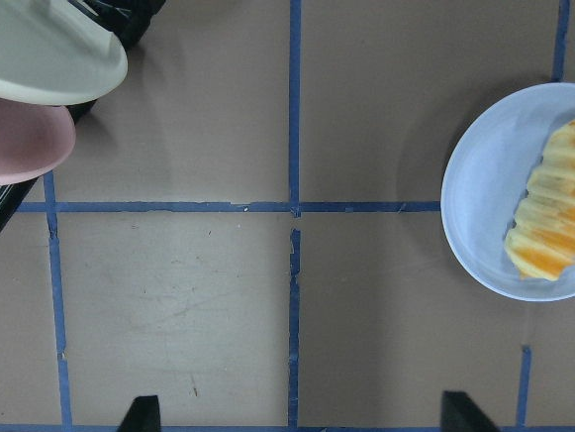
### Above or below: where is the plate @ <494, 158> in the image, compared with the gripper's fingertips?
above

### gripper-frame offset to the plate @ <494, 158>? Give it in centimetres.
right by 21 cm, up by 10 cm and forward by 29 cm

